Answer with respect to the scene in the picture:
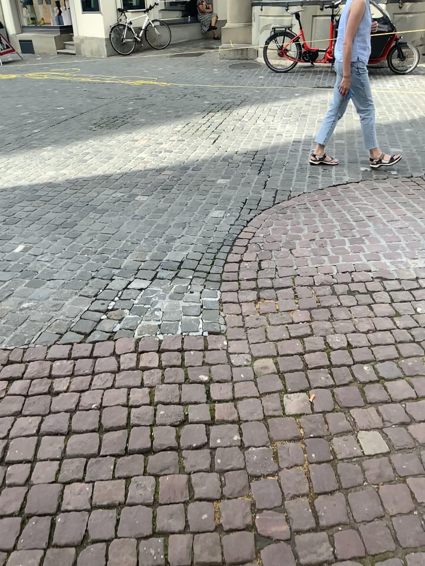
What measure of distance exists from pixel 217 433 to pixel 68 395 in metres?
0.66

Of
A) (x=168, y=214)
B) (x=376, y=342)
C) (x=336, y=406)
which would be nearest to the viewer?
(x=336, y=406)

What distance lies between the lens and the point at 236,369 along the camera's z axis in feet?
6.87

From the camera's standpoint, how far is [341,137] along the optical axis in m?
4.97

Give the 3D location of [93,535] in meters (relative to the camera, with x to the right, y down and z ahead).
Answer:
(-0.37, 0.80, 1.46)

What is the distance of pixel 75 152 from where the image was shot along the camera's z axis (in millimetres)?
4977

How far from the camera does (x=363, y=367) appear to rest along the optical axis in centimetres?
203

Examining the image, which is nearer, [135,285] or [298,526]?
[298,526]

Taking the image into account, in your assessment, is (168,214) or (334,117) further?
(334,117)

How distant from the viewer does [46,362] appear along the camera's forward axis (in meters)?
2.17

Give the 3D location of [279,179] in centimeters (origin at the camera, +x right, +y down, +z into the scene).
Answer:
(58, -85, 408)

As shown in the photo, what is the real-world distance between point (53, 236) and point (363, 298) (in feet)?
6.87

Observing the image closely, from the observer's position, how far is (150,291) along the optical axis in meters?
2.63

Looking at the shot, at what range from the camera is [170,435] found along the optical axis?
1789 millimetres

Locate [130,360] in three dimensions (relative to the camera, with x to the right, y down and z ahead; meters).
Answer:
(-0.37, 0.38, 2.16)

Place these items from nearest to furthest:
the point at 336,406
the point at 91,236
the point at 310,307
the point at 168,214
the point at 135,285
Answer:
the point at 336,406, the point at 310,307, the point at 135,285, the point at 91,236, the point at 168,214

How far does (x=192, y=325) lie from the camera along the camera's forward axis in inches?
92.8

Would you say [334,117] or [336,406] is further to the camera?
[334,117]

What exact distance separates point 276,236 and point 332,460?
1.76m

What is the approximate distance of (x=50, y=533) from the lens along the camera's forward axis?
1472mm

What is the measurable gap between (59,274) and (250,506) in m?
1.84

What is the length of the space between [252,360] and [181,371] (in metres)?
0.32

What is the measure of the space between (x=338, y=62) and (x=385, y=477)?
11.5 ft
